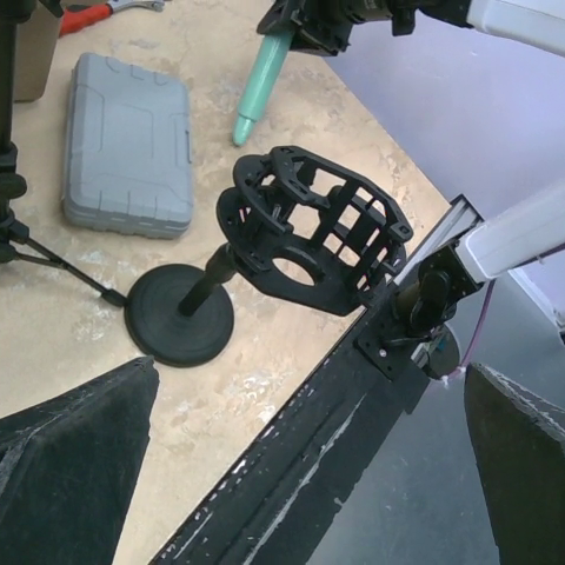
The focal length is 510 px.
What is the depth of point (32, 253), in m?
0.464
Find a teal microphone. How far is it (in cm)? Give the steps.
Pixel: (273, 50)
Opposite edges: (238, 146), (279, 33)
Span in pixels = sqrt((279 - 238)^2 + (146 - 33)^2) = 120 px
True span ≈ 14.3 cm
Distance = focal length * true span / span in pixels = 510 * 14.3 / 120 = 60.8 cm
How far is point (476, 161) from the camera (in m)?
0.824
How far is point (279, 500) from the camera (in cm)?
48.7
